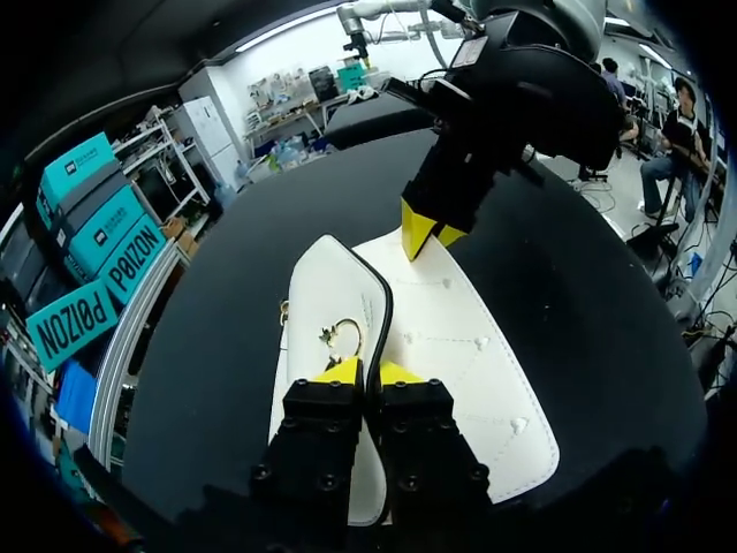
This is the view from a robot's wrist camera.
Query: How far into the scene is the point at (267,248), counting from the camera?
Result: 0.35 m.
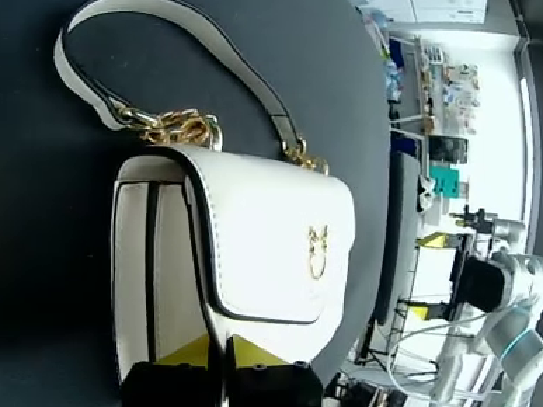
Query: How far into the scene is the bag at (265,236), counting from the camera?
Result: 0.12 m.
